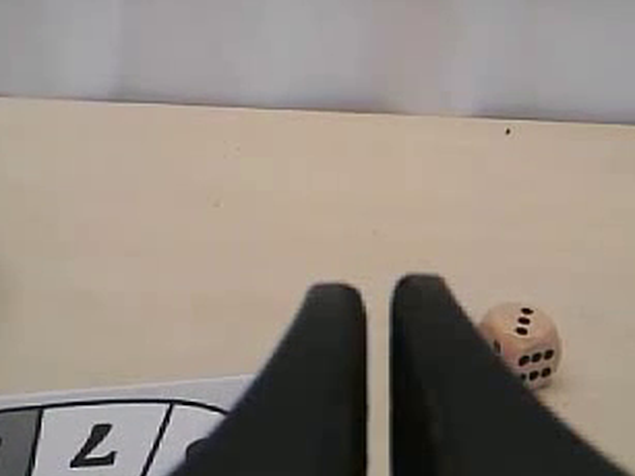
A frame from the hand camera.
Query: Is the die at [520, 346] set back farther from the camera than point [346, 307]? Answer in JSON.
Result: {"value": true}
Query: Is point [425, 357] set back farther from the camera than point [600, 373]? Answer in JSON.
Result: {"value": false}
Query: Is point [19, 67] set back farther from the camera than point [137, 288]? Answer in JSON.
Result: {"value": true}
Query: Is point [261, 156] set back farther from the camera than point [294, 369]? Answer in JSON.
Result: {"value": true}
